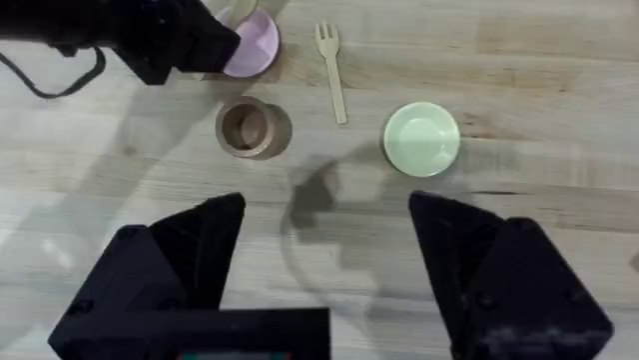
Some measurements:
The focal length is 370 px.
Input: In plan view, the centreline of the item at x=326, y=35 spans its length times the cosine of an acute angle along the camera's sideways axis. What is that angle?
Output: Around 85°
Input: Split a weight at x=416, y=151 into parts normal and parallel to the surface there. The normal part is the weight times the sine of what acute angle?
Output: Around 88°
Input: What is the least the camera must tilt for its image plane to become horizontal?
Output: Around 3°
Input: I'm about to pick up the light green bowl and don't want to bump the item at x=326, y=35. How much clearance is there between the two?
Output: Around 41 millimeters
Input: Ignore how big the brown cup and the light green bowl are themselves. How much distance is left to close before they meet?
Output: Around 100 millimeters
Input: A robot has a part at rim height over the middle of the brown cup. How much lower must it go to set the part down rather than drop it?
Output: Around 55 millimeters
